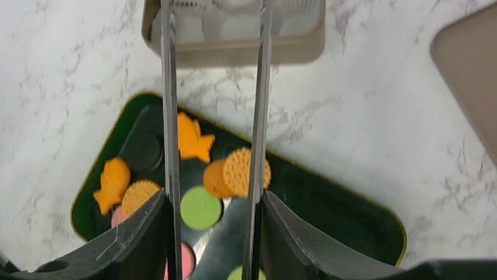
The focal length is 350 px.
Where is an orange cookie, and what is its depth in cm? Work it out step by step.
Position in the image: (213, 178)
Endpoints: (212, 162), (220, 198)
Size in pixels = sqrt((220 - 212)**2 + (198 - 162)**2) = 37 px
True size ~ 3.8 cm
Distance = focal length * true size / size in pixels = 350 * 3.8 / 37 = 35.9 cm
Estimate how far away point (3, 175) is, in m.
0.462
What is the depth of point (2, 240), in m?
0.445
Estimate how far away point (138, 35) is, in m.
0.434
